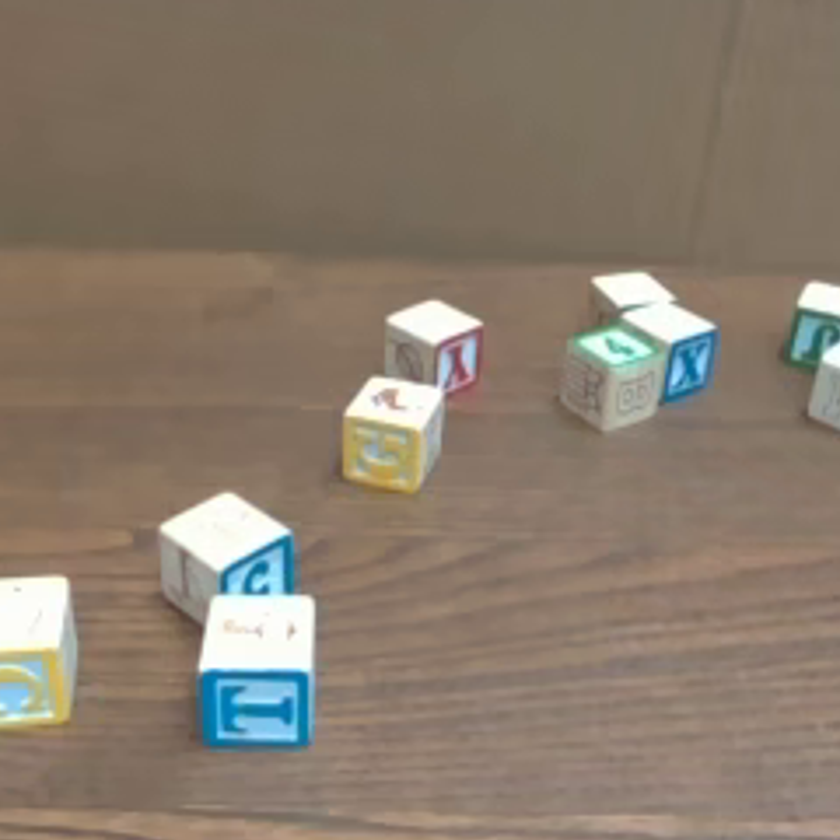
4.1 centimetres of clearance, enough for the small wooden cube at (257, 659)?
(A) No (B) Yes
B
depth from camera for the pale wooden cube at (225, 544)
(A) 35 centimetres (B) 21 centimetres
A
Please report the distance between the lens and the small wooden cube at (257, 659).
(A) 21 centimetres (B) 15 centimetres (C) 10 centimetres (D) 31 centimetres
D
